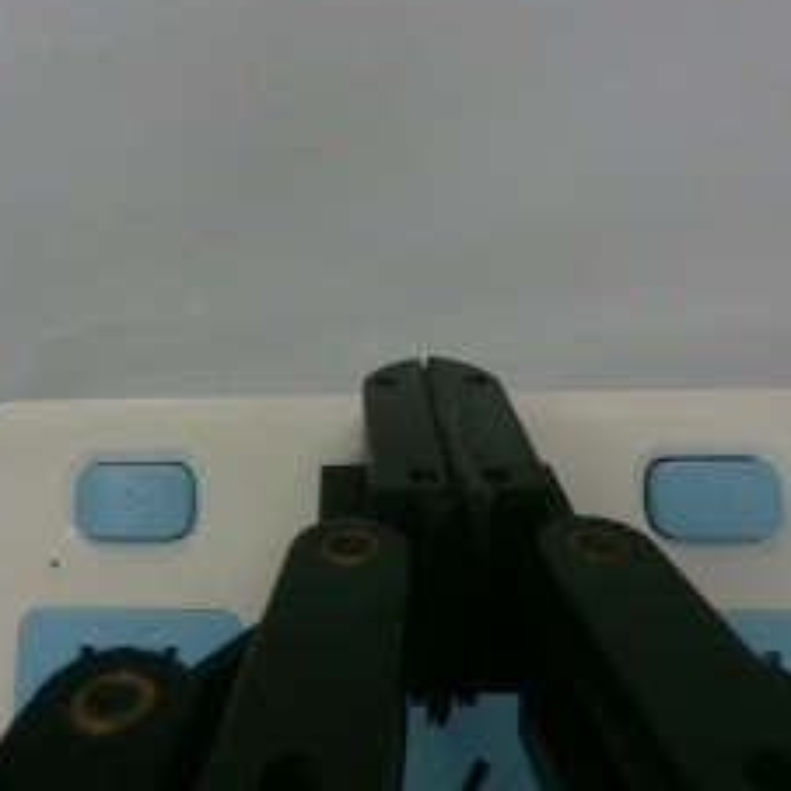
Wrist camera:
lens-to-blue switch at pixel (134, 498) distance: 4 in
